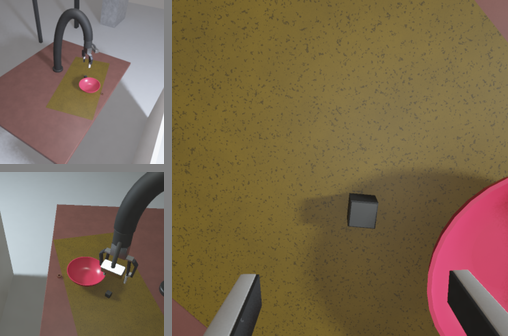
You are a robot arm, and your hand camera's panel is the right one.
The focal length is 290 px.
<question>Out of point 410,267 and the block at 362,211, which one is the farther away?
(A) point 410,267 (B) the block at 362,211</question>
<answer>A</answer>
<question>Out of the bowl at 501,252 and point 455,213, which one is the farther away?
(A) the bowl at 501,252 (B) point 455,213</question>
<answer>A</answer>
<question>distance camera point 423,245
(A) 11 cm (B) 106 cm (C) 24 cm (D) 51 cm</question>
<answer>C</answer>
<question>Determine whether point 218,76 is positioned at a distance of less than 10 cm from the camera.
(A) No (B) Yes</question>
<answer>A</answer>
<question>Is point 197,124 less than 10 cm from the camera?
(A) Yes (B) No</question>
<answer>B</answer>
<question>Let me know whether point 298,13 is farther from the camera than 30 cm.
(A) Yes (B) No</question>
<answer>B</answer>
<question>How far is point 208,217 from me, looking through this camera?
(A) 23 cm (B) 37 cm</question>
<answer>A</answer>
